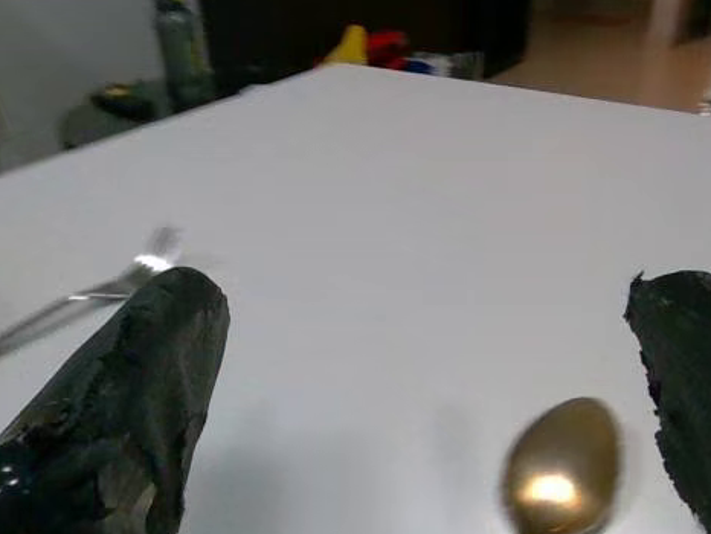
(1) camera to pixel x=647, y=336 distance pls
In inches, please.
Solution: 3.8
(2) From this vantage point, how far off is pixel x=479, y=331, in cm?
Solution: 30.7
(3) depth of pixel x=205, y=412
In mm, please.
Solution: 95
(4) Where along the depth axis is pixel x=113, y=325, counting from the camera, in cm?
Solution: 8.1
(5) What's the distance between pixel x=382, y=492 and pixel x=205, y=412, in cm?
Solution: 15.5
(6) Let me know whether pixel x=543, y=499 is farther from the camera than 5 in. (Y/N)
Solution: Y
